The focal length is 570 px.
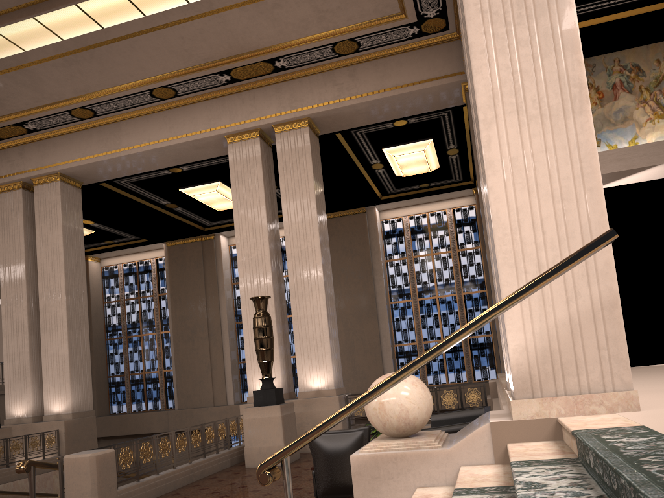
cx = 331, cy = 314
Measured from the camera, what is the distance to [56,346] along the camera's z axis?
12.3 m

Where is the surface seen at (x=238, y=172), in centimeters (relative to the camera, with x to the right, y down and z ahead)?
(-187, -286, 1146)

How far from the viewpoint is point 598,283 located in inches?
141

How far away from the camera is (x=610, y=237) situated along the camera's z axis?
2963mm

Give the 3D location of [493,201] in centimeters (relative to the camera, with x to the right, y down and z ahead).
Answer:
(107, -75, 379)

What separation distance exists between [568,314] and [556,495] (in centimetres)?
171

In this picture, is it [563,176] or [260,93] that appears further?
[260,93]

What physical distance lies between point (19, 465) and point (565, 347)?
542cm

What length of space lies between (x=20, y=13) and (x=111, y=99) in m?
2.61

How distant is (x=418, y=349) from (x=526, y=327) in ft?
45.9

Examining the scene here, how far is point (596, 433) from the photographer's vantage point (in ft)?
8.96

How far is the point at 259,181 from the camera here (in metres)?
11.3

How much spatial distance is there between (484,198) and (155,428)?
16.3 meters

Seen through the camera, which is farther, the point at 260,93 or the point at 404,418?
the point at 260,93

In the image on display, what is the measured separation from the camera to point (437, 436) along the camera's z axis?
13.5 ft

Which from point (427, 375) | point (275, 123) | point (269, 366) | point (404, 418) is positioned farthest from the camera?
point (427, 375)

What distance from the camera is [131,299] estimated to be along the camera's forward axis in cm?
2039

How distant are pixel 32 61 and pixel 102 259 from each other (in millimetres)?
11477

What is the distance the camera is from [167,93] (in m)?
11.4

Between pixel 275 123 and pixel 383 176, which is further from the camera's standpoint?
pixel 383 176

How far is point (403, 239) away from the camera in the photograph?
17.9 m

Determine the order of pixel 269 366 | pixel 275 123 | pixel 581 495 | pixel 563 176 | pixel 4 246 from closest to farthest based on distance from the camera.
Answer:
pixel 581 495 < pixel 563 176 < pixel 269 366 < pixel 275 123 < pixel 4 246

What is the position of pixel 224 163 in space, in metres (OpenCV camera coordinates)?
(-2.52, -3.55, 13.39)
